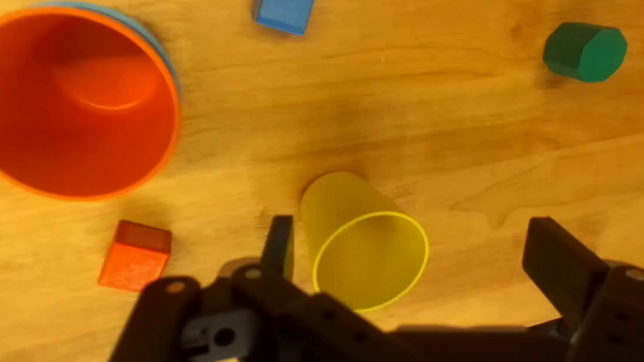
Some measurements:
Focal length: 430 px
Q: Distance from the faceted green prism at (588, 52) to pixel (389, 53)?
A: 13.8 centimeters
Q: Can you see whether pixel (11, 330) or pixel (297, 318) is farther from the camera?
A: pixel (11, 330)
Q: How do pixel (526, 138) and pixel (210, 31) compare, which is closer to the camera?
A: pixel (210, 31)
